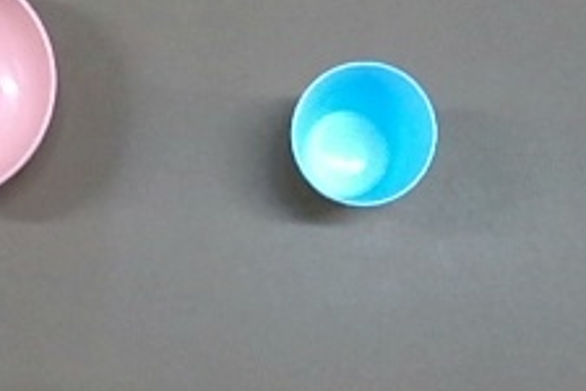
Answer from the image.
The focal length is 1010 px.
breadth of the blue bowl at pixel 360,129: 8.0 cm
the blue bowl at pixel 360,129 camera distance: 58.2 cm
